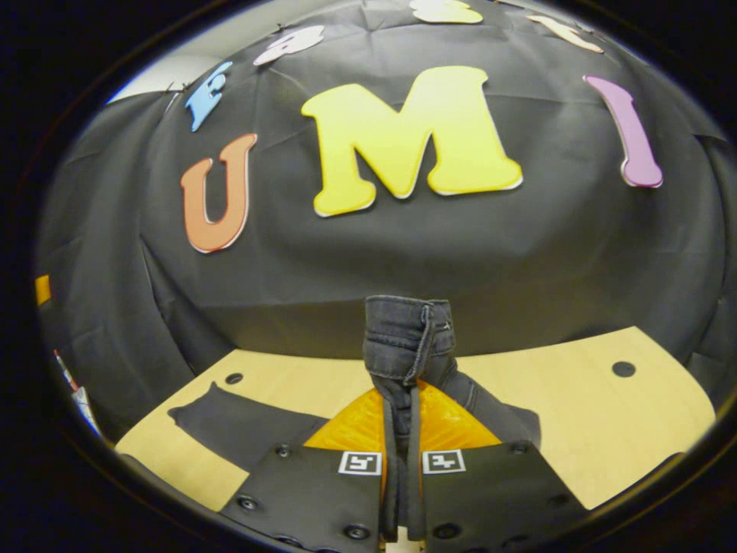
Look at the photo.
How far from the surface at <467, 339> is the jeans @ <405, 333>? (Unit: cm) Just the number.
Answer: 41.0
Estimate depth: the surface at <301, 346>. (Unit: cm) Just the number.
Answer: 56.3
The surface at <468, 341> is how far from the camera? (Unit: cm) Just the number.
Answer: 47.3
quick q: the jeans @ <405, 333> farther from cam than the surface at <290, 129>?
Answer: No.
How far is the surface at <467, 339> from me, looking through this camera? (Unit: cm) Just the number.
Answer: 47.0
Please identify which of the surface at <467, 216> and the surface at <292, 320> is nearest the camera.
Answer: surface at <467, 216>
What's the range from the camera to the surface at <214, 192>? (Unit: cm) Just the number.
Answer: 46.7
